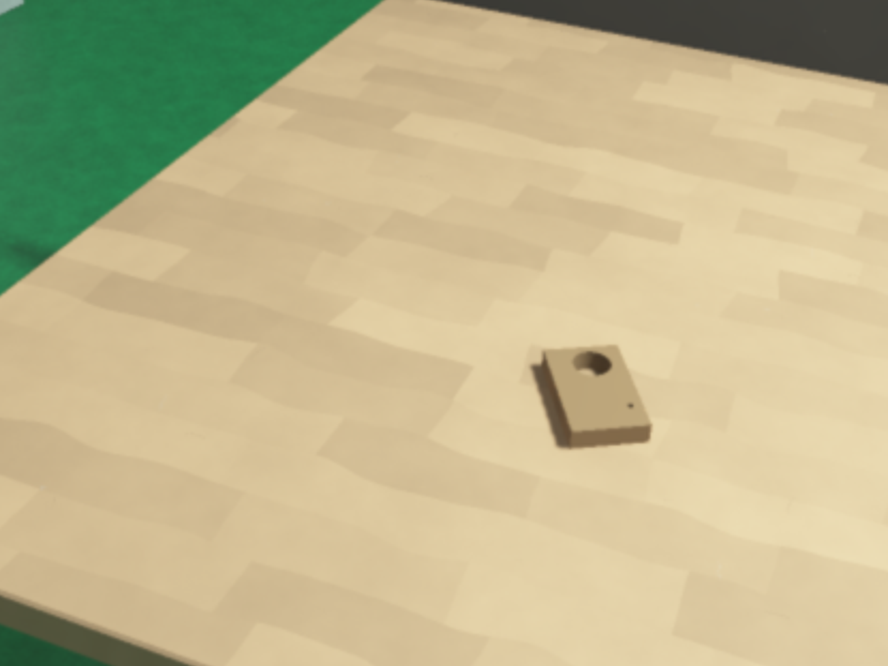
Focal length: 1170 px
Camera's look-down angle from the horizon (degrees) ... 37
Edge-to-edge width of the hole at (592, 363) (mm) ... 26
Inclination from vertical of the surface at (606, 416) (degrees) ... 89
